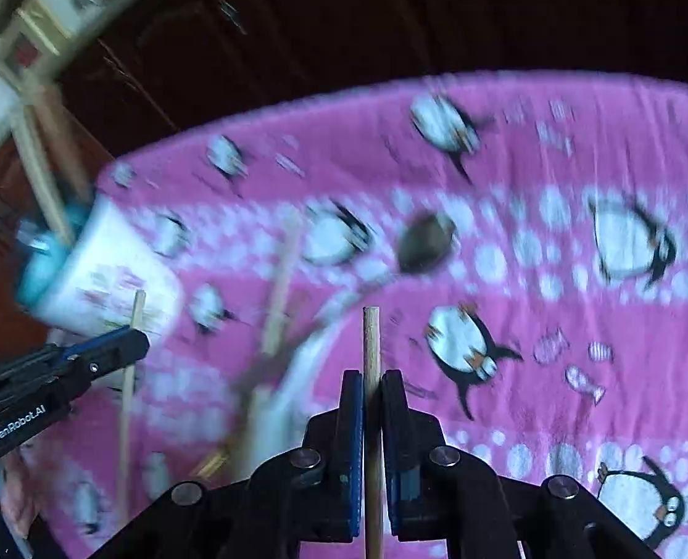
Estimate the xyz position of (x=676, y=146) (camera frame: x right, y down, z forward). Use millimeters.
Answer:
(191, -79, 147)

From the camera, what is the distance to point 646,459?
11.9cm

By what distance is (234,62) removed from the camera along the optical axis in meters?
0.727

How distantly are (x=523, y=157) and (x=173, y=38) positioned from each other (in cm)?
83.7

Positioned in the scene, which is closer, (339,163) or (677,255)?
(677,255)

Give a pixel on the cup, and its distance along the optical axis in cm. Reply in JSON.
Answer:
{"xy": [100, 268], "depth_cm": 22.8}

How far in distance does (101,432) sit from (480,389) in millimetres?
312

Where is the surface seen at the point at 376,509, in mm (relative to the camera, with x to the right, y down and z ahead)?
(9, 67, 97)

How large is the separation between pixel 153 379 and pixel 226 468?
0.362 feet

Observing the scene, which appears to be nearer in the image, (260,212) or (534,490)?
(534,490)

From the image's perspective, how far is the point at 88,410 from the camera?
291 millimetres

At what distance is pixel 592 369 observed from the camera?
154mm

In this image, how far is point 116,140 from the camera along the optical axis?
3.430 feet

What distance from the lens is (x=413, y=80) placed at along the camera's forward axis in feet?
2.228

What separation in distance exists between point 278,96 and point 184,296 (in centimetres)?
65.5

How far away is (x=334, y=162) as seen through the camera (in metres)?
0.265

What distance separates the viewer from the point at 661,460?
11.5cm

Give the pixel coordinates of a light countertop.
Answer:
(70,9)

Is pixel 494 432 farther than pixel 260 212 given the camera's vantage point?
No
